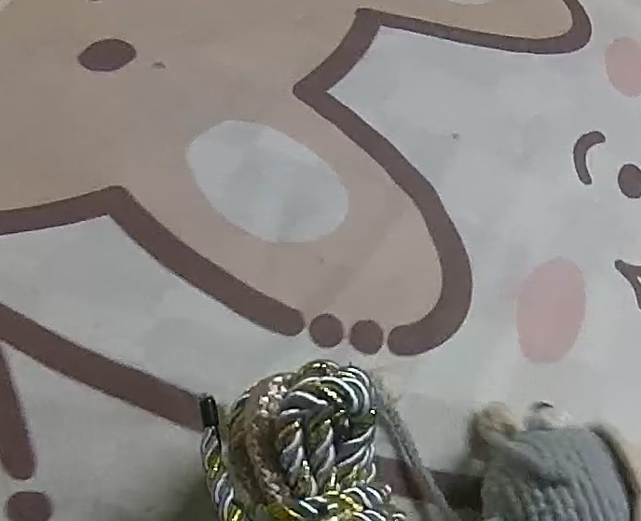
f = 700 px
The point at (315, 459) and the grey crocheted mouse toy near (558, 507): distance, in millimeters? 86 mm
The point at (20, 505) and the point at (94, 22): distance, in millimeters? 212 mm
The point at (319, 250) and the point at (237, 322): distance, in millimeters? 42 mm
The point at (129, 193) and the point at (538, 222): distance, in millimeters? 165 mm
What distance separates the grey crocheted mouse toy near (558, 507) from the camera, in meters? 0.182 m
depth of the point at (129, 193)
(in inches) 10.1 in
